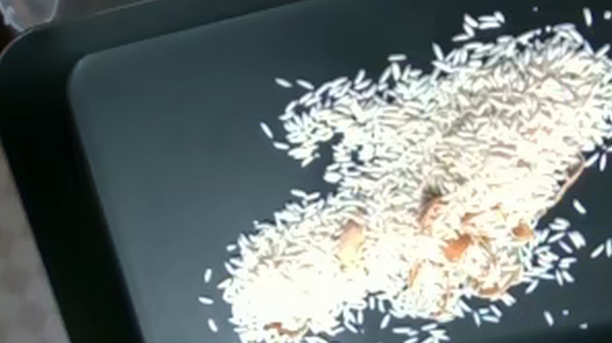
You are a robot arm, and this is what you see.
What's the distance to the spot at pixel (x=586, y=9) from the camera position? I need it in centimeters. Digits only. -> 23.7
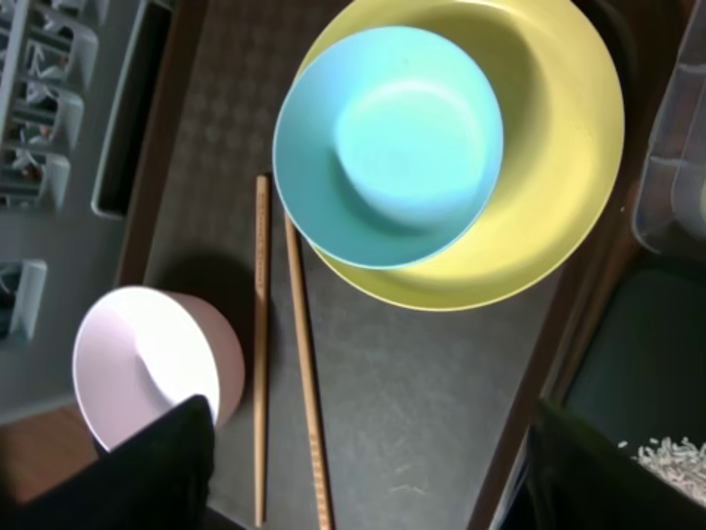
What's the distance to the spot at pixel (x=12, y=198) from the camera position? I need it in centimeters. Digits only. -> 28.5
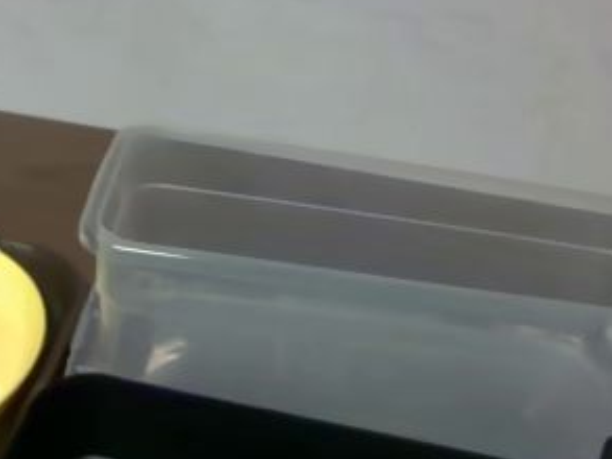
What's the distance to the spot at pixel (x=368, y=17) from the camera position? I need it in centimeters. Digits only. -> 56.4
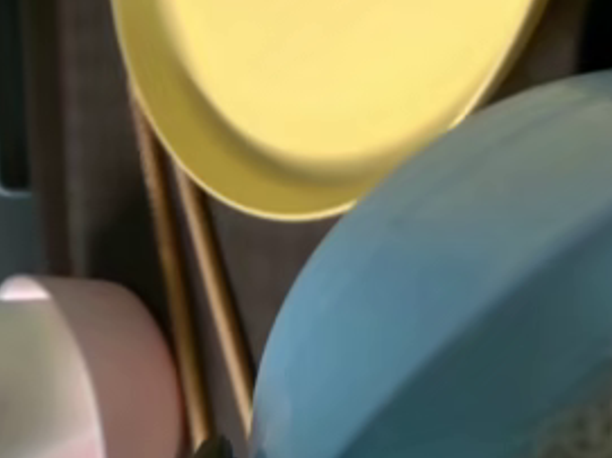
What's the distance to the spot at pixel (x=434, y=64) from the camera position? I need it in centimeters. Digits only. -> 19.6
